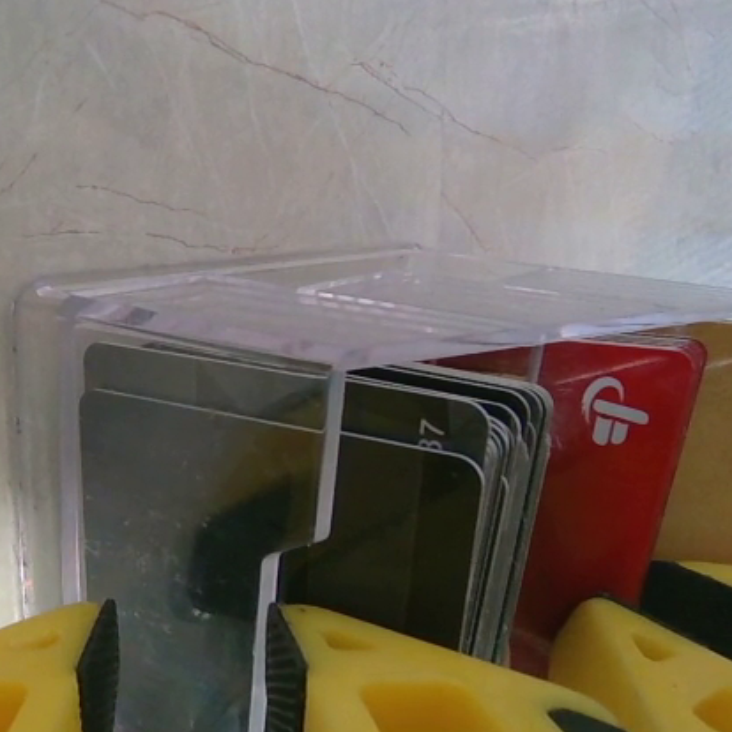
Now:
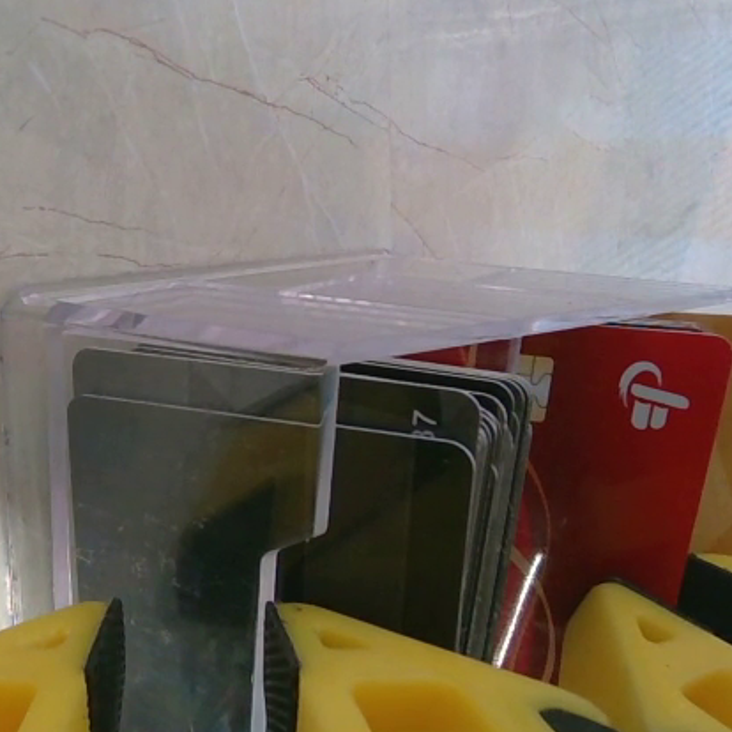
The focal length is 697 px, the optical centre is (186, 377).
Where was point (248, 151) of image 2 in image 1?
[298, 135]
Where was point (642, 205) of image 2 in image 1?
[706, 201]
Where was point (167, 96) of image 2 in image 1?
[220, 79]
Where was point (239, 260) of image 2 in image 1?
[285, 244]
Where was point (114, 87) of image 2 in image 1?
[168, 69]
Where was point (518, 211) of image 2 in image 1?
[573, 203]
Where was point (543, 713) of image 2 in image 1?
on the gripper
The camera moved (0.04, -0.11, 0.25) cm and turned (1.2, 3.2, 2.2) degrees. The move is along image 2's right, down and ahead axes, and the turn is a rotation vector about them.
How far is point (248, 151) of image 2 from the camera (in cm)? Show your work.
Match in image 1: (298, 135)
Lens distortion: small
Corrected for the turn = (298, 135) rotated by (-1.2, -3.2, -2.2) degrees = (249, 150)
Parallax in x = 249 - 248 = 1 px, too small to triangulate
Depth ≈ 12.4 cm
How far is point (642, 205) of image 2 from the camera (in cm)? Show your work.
Match in image 1: (706, 201)
Lens distortion: too large to triangulate
Depth ≈ 26.8 cm
